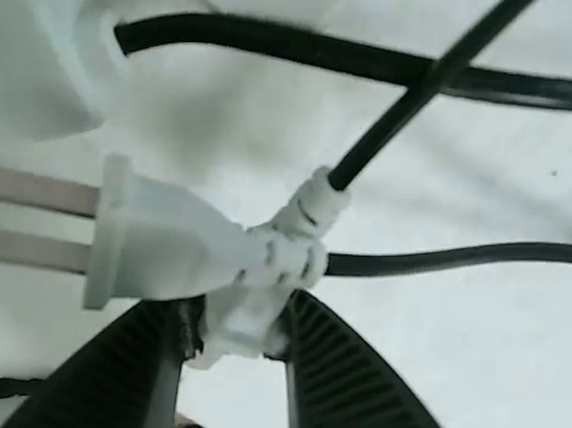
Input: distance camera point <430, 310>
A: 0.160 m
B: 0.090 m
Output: A
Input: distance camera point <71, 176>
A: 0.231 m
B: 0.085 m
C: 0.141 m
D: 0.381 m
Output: C
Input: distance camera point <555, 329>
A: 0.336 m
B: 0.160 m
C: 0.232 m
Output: B
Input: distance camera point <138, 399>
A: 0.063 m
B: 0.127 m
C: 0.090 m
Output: C
